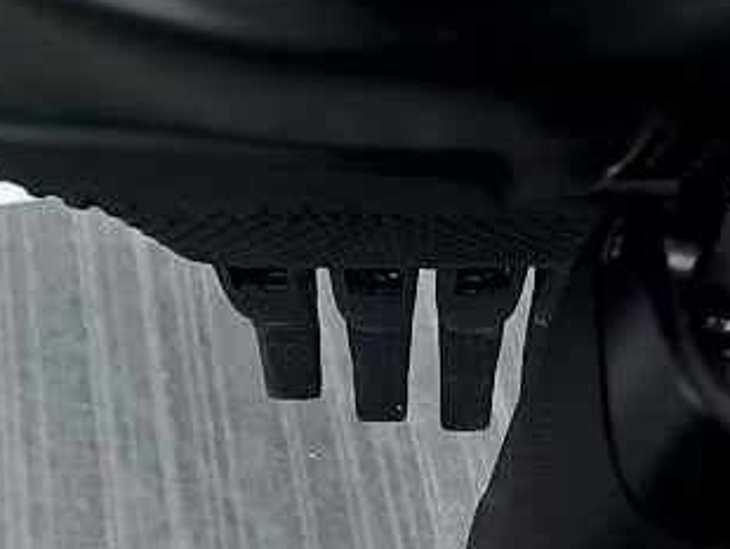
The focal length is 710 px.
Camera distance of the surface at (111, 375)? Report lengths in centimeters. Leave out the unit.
64.8
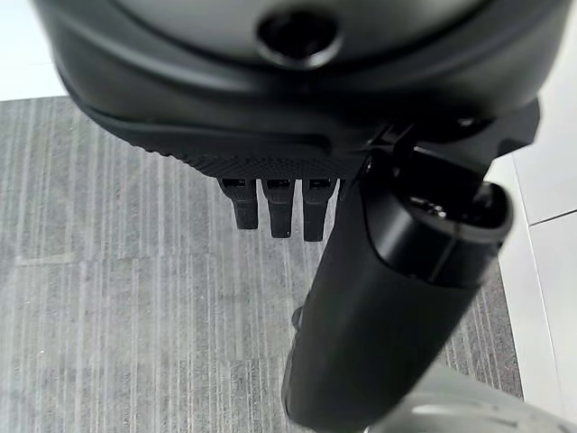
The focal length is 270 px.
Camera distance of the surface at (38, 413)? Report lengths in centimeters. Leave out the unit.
51.0
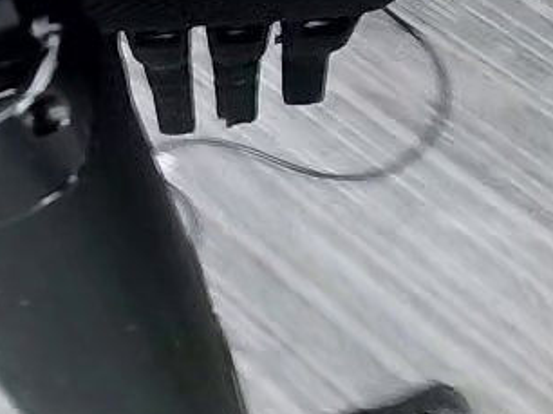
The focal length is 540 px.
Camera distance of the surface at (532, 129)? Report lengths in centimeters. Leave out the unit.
64.4
